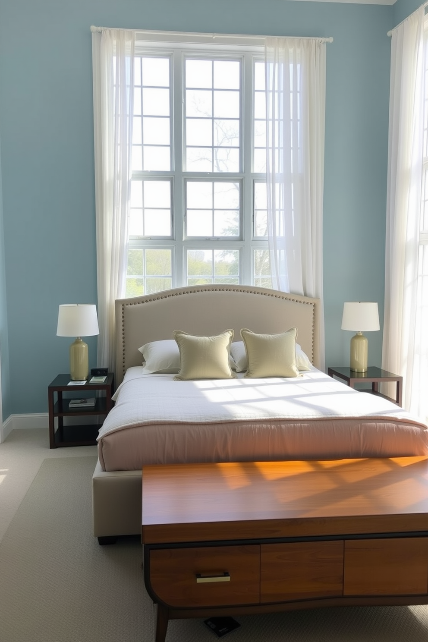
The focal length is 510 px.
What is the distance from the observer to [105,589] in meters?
2.24

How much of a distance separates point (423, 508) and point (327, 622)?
0.60 meters

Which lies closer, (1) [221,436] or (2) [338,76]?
(1) [221,436]

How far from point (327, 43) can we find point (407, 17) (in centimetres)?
67

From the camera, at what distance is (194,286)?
14.7 feet

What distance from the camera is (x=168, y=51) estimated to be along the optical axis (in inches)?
176

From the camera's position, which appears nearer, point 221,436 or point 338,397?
point 221,436

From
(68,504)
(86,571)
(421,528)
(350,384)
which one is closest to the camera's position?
(421,528)

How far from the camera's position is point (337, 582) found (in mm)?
1954

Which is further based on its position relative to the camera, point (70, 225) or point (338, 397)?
point (70, 225)

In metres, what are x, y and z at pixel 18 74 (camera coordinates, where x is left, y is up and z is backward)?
(1.62, 2.05, -4.27)

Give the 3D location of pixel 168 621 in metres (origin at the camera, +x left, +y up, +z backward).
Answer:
(0.18, -1.23, -2.09)

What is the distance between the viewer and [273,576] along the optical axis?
1.93m

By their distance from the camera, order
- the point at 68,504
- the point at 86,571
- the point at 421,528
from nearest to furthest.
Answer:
the point at 421,528
the point at 86,571
the point at 68,504

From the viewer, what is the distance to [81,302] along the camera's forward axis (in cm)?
451

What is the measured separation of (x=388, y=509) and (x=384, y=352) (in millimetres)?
2896

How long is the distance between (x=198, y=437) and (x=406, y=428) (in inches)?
43.3

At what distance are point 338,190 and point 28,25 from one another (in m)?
2.98

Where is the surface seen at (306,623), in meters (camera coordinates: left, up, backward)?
(-0.37, -1.21, -2.05)

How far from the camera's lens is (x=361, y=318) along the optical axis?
4.28 meters

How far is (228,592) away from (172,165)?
143 inches

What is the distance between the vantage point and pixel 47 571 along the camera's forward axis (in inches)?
93.7

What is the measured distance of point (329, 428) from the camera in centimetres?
268
